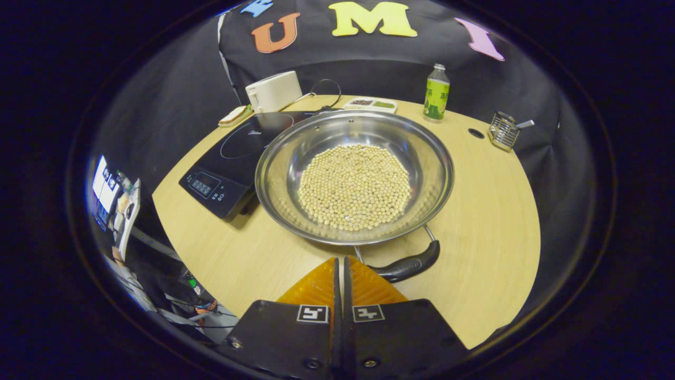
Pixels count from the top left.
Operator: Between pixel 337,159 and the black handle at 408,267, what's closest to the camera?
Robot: The black handle at 408,267
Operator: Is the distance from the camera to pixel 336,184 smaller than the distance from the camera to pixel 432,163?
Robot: No
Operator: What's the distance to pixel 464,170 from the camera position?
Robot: 0.271 metres
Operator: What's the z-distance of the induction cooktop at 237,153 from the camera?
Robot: 0.316 metres
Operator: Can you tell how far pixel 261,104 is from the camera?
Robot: 0.497 metres
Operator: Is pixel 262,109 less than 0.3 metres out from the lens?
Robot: No
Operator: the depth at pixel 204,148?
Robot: 0.486 metres
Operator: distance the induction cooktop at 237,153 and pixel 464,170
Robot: 0.483 metres
